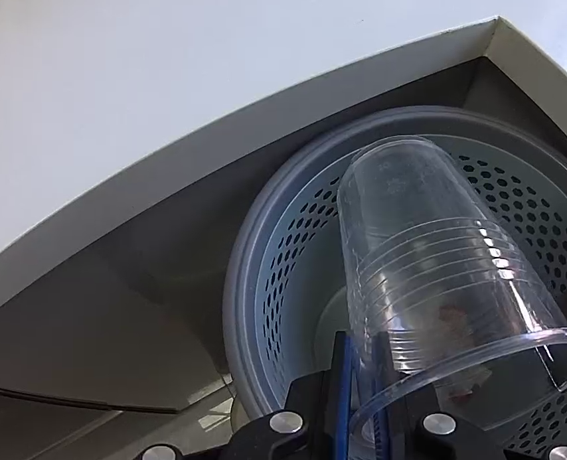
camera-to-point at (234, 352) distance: 208 mm.
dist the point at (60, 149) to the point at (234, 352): 141 mm.
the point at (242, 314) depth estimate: 215 mm.
